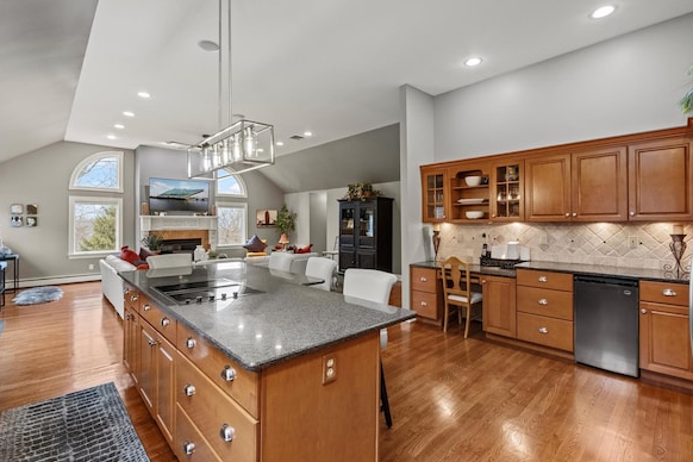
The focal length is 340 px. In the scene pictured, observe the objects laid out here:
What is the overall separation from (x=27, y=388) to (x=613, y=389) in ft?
15.7

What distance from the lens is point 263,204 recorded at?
421 inches

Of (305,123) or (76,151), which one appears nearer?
(305,123)

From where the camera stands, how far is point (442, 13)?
2933 millimetres

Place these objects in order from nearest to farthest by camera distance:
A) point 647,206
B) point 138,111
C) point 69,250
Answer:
point 647,206
point 138,111
point 69,250

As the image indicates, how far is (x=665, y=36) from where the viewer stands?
313 centimetres

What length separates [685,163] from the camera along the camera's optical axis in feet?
9.58

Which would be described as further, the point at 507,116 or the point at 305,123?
the point at 305,123

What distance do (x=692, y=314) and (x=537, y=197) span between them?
268 centimetres

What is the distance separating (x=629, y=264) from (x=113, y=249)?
9627 mm

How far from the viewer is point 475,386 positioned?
2.87 m

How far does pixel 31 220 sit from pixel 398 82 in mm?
7922

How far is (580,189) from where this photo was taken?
3.51 m

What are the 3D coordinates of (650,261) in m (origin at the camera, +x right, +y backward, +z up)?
(2.93, -3.30, -0.29)

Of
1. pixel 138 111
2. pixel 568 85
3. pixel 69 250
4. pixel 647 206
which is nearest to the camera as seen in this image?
pixel 647 206

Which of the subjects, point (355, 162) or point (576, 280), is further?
point (355, 162)

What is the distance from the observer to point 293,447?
1.34 m

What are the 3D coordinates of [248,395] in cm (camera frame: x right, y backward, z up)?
(-36, -126, -60)

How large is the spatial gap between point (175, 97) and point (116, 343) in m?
3.36

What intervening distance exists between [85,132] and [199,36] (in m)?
5.19

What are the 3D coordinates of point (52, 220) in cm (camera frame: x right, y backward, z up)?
(-634, -744, 23)

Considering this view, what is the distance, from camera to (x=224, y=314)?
1752mm

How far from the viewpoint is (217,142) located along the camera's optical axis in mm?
2674
